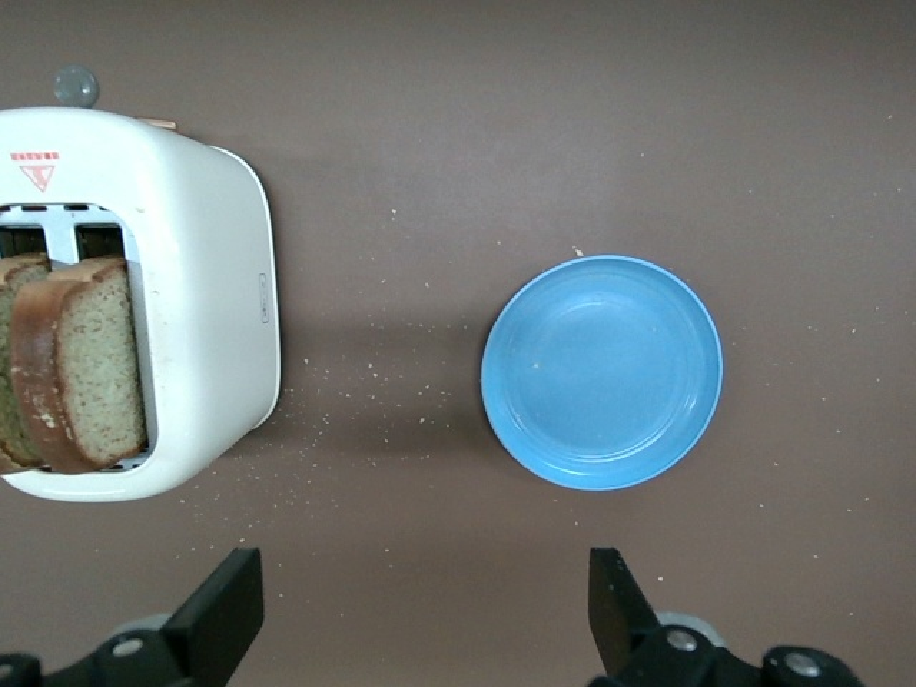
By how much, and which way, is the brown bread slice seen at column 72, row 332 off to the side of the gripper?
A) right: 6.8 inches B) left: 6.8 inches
B
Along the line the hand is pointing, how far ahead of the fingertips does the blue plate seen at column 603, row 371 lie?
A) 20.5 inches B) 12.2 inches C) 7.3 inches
B
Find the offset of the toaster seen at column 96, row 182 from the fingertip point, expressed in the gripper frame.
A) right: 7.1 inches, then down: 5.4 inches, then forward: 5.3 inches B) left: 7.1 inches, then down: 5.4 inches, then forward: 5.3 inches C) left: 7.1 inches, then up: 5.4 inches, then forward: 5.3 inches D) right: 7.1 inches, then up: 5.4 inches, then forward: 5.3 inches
C
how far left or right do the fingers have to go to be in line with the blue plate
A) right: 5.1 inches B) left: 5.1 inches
A
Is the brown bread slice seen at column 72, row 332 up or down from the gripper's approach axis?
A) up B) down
A
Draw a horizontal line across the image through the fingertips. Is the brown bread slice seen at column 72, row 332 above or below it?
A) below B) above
B
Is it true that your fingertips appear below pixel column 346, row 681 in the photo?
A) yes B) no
B
